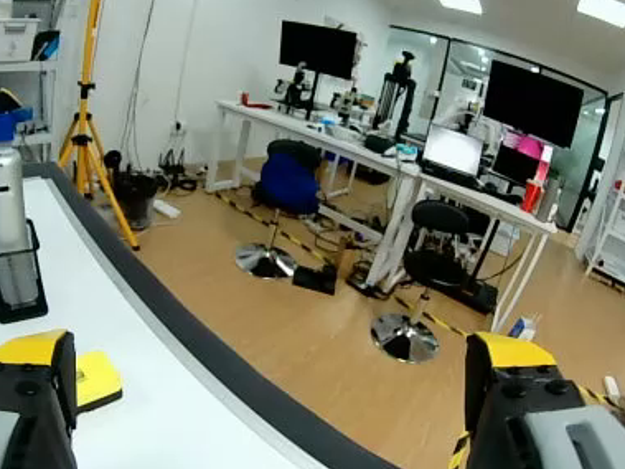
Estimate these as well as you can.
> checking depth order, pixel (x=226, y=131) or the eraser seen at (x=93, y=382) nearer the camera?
The eraser seen at (x=93, y=382)
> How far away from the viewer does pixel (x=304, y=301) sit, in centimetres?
181 centimeters
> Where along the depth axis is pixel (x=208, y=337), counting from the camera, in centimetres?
40 centimeters
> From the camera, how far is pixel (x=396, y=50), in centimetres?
534 centimeters
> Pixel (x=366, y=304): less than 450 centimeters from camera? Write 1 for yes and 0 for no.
1
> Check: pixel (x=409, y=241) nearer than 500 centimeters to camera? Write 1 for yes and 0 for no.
1
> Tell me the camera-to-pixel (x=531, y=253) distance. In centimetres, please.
317 centimeters
